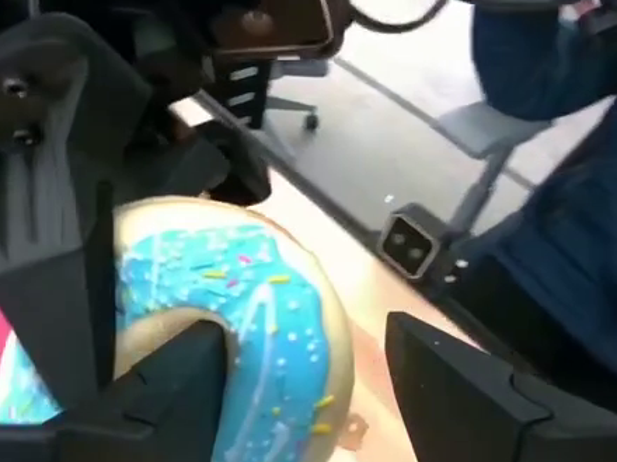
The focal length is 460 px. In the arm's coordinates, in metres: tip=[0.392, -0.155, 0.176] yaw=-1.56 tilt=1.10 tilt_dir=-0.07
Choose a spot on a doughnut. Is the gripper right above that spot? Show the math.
Doughnut: at (215, 266)
Going straight down, the gripper lands at: (312, 328)
Error right in the picture: about -0.024 m
Error up in the picture: about 0.002 m
Picture right, in the arm's axes = (cos(yaw), sin(yaw)) = (cos(-1.56), sin(-1.56)) = (0.011, -1.000)
Picture up, in the arm's axes = (-sin(yaw), cos(yaw)) = (1.000, 0.011)
Move = error right * picture right + error up * picture up = -0.024 * (0.011, -1.000) + 0.002 * (1.000, 0.011) = (0.002, 0.024) m
New position = tip + move = (0.392, -0.155) + (0.002, 0.024) = (0.394, -0.131) m
Distance to move = sqrt(0.002^2 + 0.024^2) = 0.024 m
Lined up (within 0.02 m)? 0.024 >= 0.02, so no
